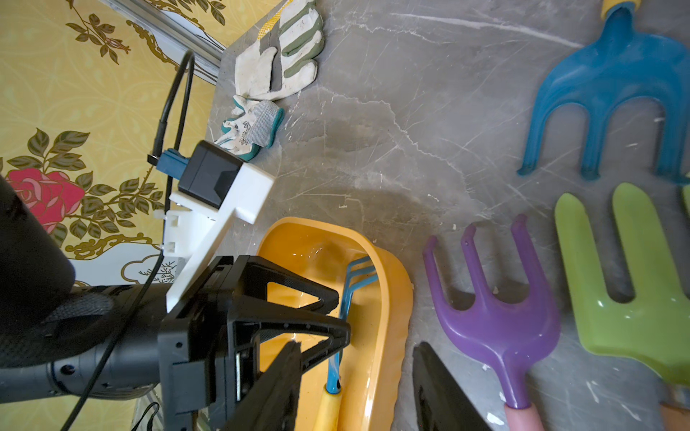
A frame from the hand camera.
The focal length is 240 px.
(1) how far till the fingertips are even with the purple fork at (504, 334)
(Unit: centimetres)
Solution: 4.2
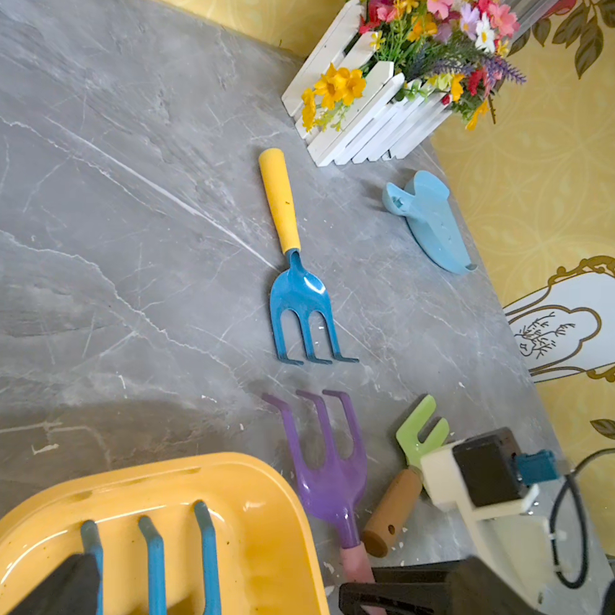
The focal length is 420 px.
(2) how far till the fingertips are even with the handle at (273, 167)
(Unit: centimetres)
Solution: 36.6
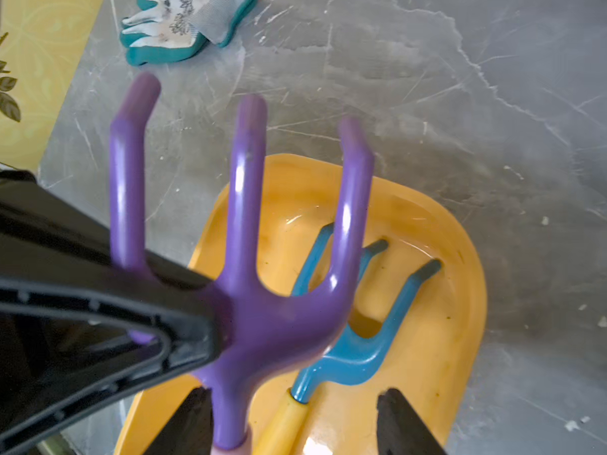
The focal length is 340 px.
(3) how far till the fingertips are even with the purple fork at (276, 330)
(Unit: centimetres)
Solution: 1.6
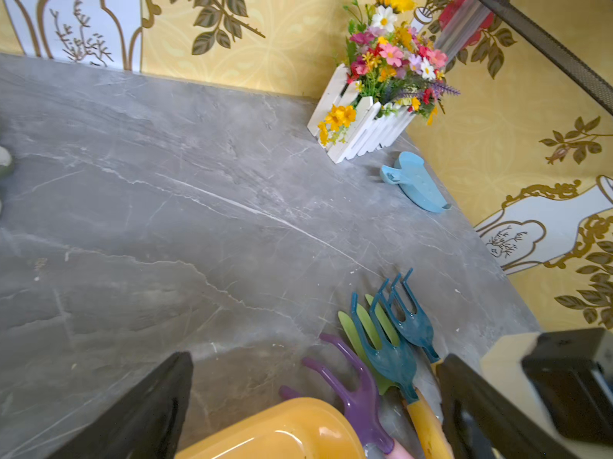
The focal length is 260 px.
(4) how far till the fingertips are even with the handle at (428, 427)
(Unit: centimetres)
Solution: 7.6
